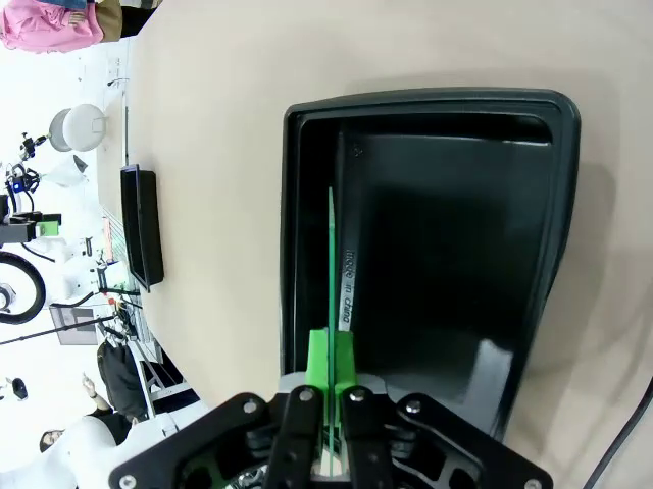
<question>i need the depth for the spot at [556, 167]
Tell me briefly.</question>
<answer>The spot at [556, 167] sits about 0.090 m away.</answer>
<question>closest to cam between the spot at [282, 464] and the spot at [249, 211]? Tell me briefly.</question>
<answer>Going with the spot at [282, 464].</answer>
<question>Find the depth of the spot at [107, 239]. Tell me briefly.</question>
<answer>2.019 m or so.</answer>
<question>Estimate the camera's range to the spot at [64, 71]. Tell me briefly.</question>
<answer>Somewhere near 2.181 m.</answer>
